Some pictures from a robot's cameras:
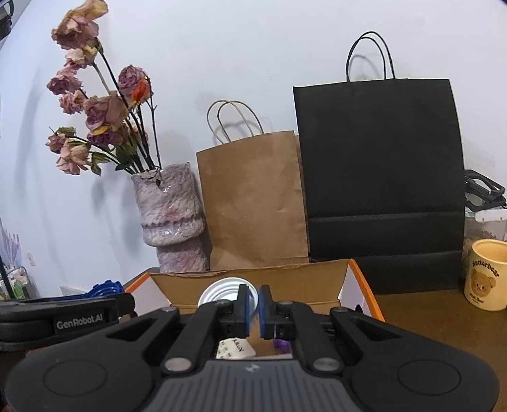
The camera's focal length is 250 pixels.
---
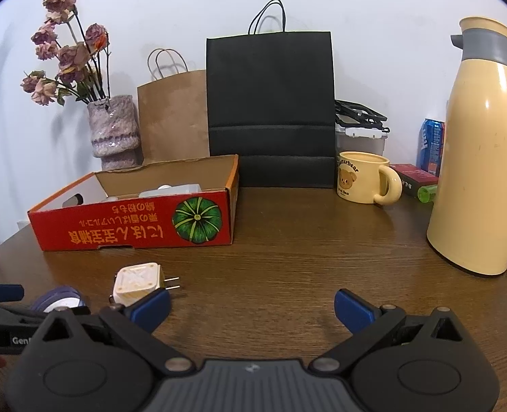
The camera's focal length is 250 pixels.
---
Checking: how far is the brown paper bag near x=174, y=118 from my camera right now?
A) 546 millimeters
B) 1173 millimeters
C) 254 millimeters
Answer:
A
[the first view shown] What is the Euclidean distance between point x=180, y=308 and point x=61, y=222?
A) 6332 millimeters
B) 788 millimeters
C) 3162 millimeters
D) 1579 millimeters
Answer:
B
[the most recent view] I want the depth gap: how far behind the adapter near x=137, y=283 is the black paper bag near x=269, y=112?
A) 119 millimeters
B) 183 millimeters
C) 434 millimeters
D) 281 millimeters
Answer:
D
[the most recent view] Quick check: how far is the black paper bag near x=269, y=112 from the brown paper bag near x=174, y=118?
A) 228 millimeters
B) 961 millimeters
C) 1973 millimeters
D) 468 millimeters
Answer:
A
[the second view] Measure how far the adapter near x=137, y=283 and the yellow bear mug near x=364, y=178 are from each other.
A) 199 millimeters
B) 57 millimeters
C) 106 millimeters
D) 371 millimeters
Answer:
D
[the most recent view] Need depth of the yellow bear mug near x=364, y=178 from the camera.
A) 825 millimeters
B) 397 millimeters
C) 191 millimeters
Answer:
B
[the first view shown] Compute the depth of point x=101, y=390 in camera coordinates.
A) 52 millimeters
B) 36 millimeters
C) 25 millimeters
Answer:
B
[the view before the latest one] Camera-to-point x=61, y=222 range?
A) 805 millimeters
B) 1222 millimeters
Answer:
A
